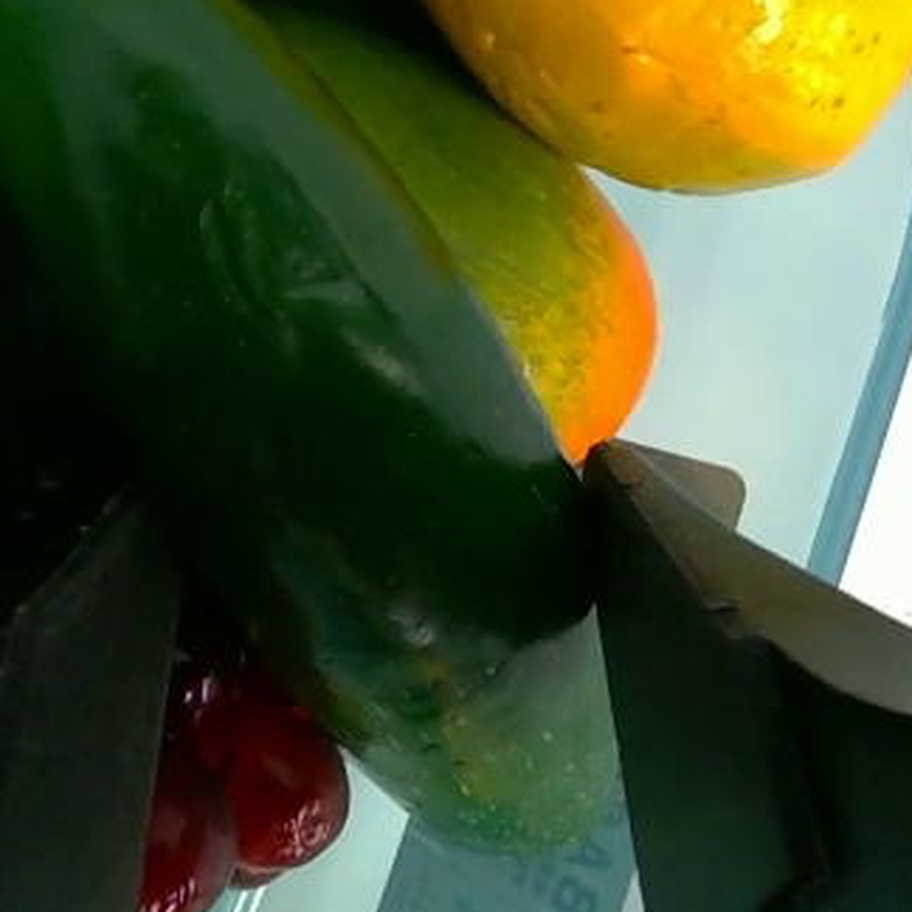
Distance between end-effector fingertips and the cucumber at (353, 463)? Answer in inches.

The fingertips are 2.0in from the cucumber.

